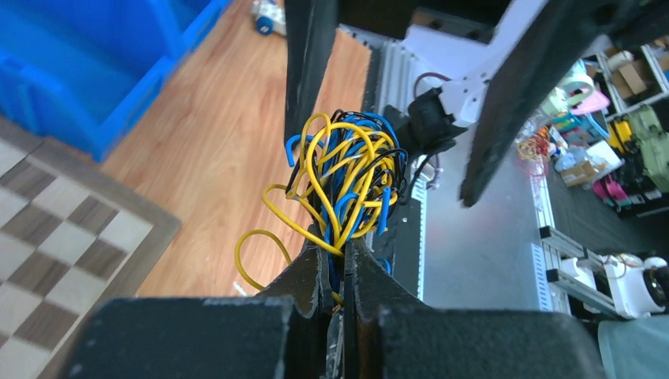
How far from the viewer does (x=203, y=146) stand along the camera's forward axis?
0.43 metres

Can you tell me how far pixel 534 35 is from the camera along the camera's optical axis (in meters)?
0.12

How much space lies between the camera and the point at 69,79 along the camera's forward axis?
36.9 centimetres

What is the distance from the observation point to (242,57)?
1.702 ft

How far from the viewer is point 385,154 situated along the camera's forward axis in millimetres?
136

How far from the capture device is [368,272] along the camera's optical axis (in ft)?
0.30

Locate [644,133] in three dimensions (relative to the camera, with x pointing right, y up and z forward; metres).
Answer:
(3.098, 0.599, 3.433)

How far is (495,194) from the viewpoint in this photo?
2.531ft

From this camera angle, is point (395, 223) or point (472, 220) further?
point (472, 220)

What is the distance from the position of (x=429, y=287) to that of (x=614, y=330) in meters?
0.69

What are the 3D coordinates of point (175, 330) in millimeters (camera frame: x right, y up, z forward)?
(-16, -13, 32)

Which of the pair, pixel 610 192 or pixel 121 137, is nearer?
pixel 121 137

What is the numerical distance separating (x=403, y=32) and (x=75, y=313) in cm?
33.4

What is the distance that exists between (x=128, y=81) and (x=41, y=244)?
0.21 meters

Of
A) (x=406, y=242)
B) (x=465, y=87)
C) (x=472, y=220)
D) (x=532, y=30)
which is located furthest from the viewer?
(x=472, y=220)

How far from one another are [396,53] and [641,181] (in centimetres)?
392.1

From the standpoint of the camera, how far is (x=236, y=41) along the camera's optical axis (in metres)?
0.52
